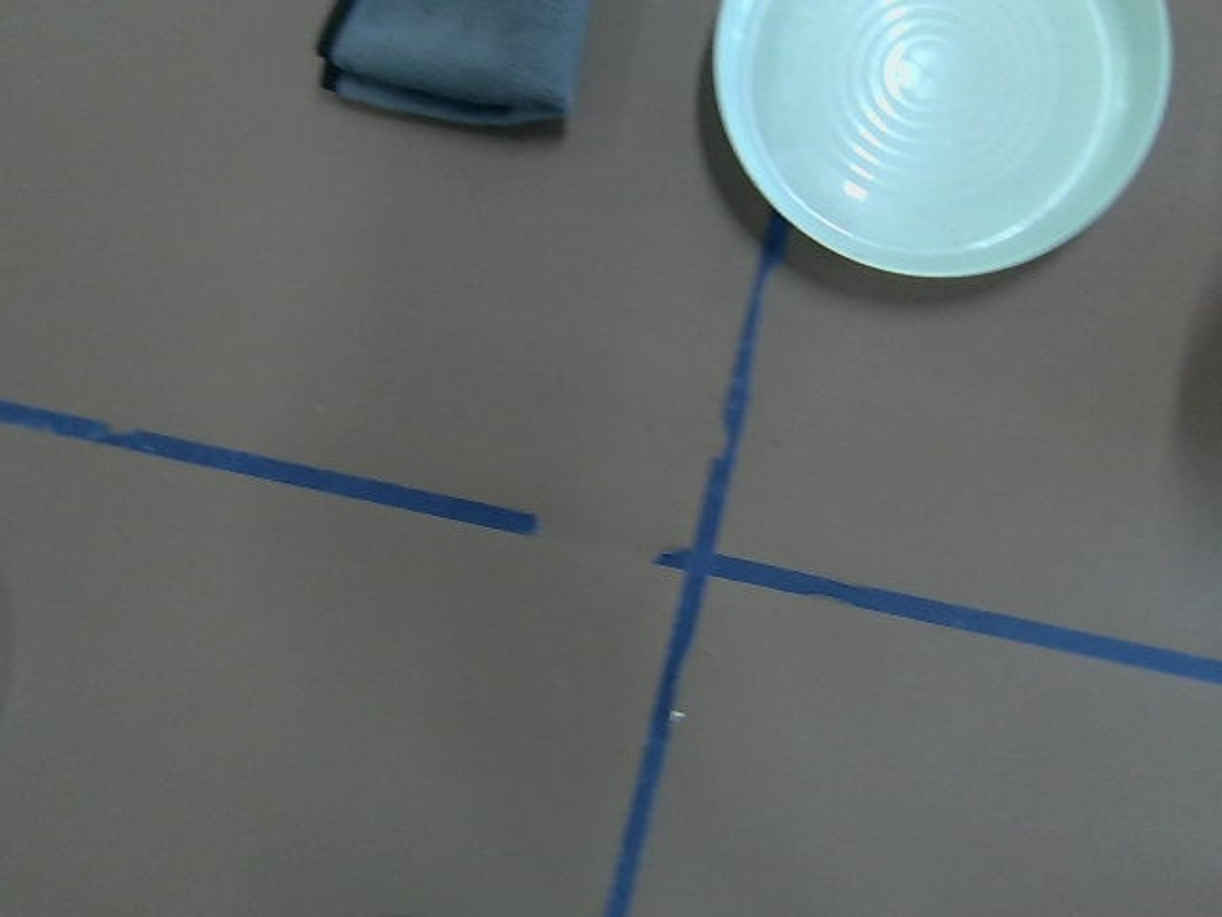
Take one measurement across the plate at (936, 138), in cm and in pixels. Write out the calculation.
Physical size: about 17.6 cm
Edge pixels: (730, 138), (1154, 138)
Size in pixels = 1154 - 730 = 424 px
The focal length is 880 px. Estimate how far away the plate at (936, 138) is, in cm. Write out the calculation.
Distance from the camera = focal length * physical size / size in pixels = 880 * 17.6 / 424 = 36.5 cm
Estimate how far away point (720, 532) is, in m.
0.38
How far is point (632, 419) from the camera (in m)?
0.38
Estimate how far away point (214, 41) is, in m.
0.39
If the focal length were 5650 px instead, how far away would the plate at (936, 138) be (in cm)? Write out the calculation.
Distance from the camera = focal length * physical size / size in pixels = 5650 * 17.6 / 424 = 234.5 cm
